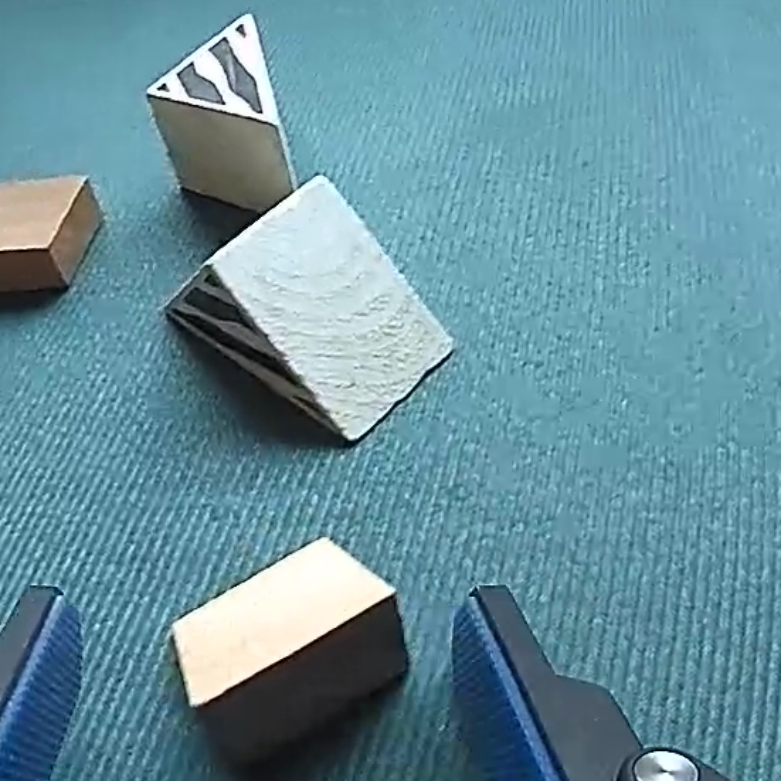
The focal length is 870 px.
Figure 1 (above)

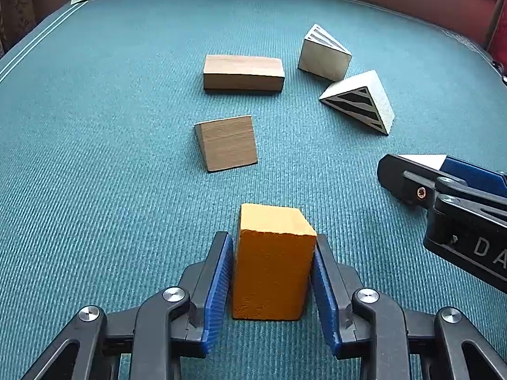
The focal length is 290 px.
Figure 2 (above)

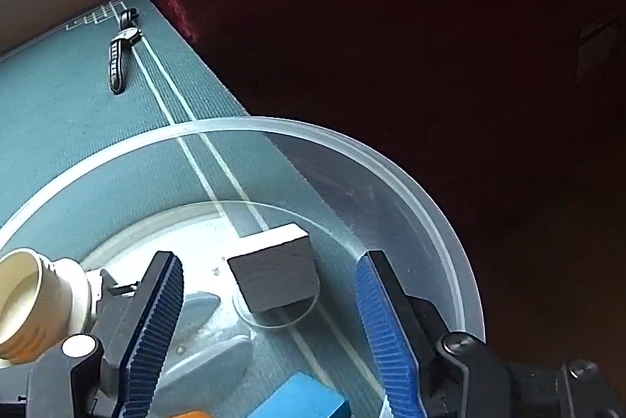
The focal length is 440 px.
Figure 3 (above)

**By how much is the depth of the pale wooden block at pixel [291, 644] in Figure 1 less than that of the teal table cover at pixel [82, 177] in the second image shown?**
2.9 cm.

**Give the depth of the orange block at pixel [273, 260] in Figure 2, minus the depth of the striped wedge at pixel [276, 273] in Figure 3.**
-4.9 cm.

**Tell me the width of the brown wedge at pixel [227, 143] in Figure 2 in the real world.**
3.1 cm.

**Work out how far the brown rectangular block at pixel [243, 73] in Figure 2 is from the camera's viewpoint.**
19.7 cm.

